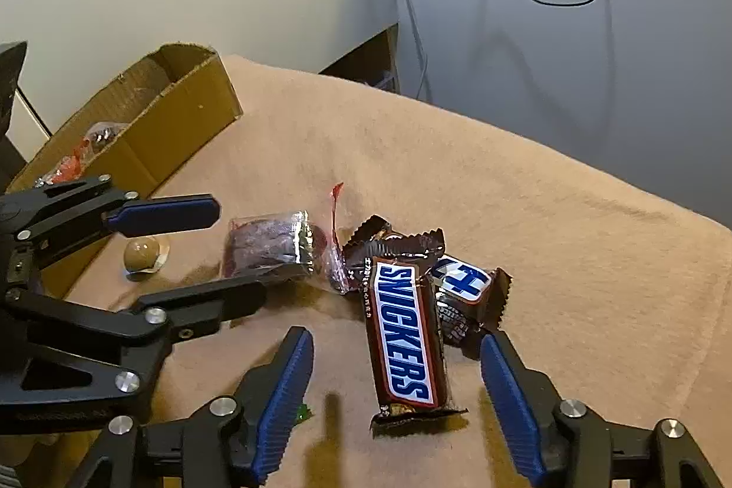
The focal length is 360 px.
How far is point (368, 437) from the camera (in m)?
0.136
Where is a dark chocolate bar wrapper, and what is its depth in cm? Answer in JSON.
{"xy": [402, 328], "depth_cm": 13.0}
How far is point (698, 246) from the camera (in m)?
0.155
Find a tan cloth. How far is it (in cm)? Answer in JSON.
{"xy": [648, 312], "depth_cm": 14.3}
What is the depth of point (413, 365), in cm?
12.7
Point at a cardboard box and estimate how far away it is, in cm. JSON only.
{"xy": [177, 96], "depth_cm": 22.2}
